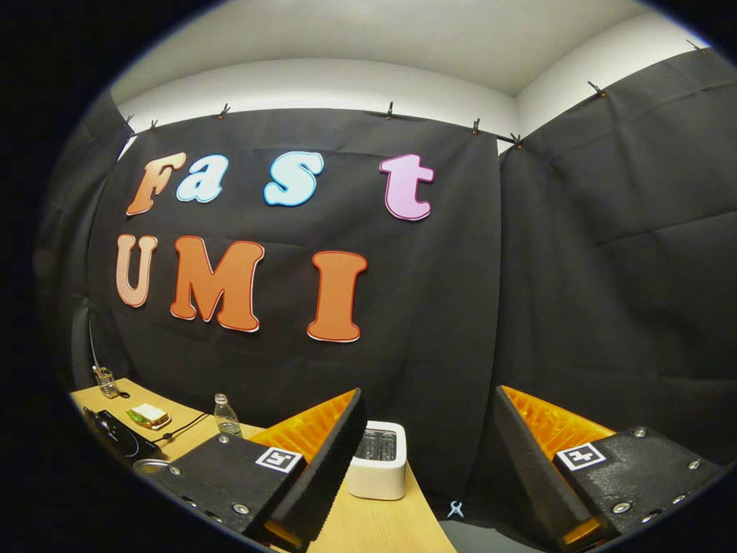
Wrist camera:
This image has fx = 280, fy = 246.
> Guess how far the spot at pixel (639, 325) is from the lens. Roughly is fine.
337 mm
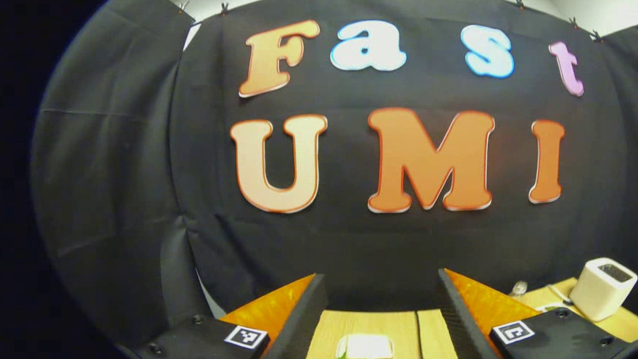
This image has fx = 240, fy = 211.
> Guess how far the spot at pixel (245, 236) is from the lens. Roughly is fine.
717 mm
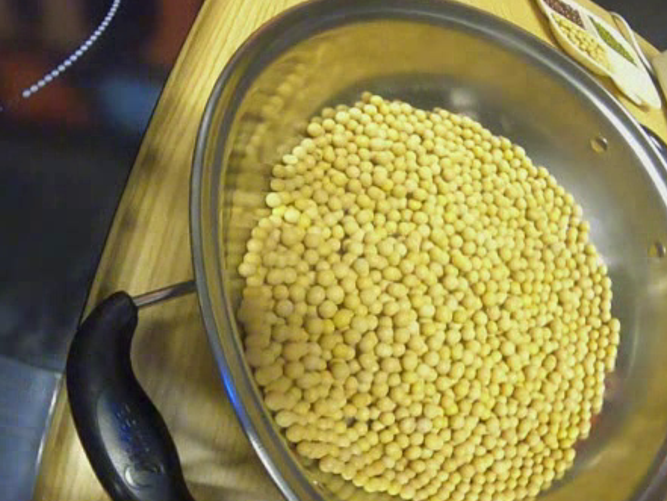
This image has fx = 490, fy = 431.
> Guess how far the spot at pixel (195, 380) is from the lens. Roughly is fine.
158 mm
